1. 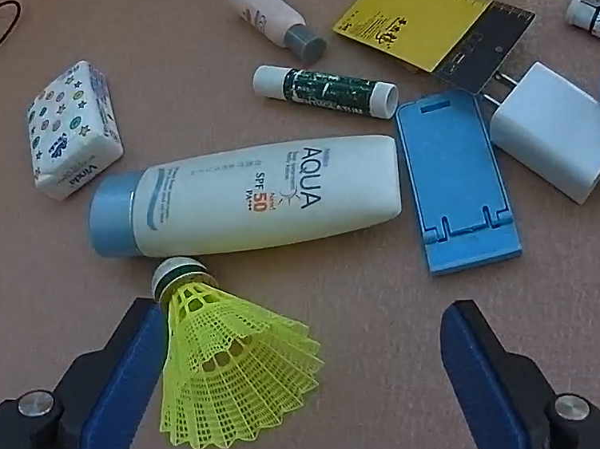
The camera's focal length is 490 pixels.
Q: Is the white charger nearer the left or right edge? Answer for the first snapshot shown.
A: right
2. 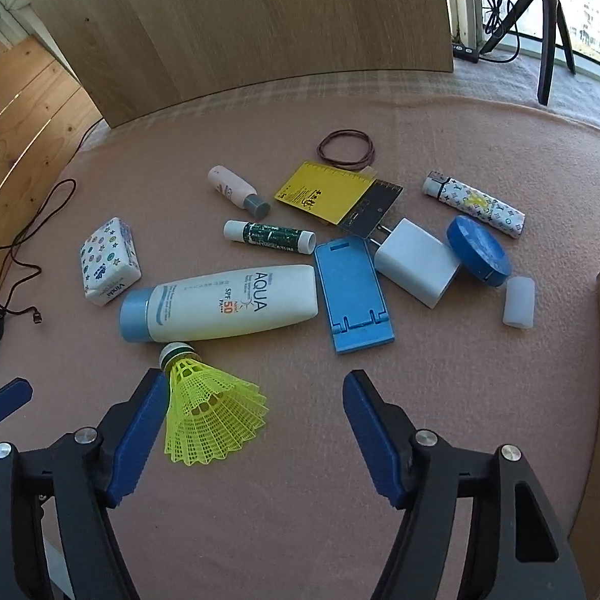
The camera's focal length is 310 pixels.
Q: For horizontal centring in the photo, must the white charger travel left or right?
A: left
